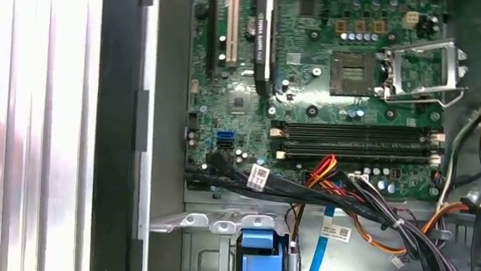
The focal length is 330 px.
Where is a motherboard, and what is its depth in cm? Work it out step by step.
Location: (333, 69)
Edges: (189, 84), (428, 89)
Size in pixels = sqrt((428 - 189)**2 + (89 - 84)**2) = 239 px
Actual size ~ 22.3 cm
Distance from the camera = focal length * actual size / size in pixels = 330 * 22.3 / 239 = 30.8 cm
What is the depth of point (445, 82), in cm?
29.9
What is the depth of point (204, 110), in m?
0.318
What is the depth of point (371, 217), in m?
0.260
